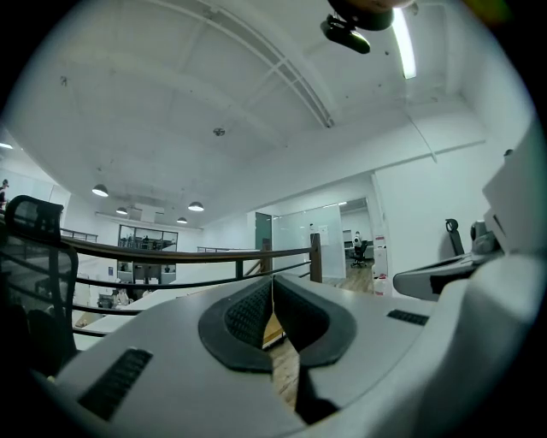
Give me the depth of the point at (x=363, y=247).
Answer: 4738 mm
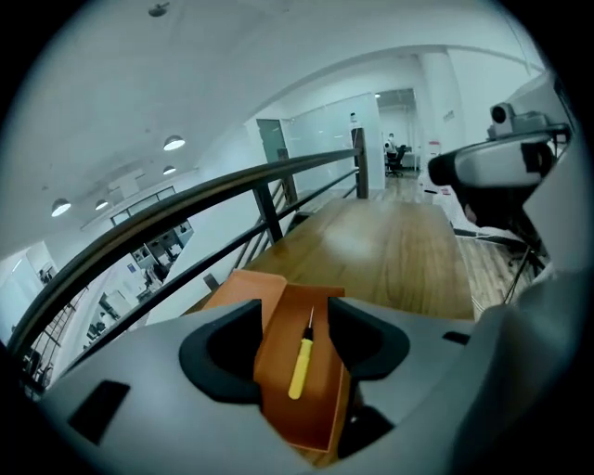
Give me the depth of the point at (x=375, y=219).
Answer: 510 mm
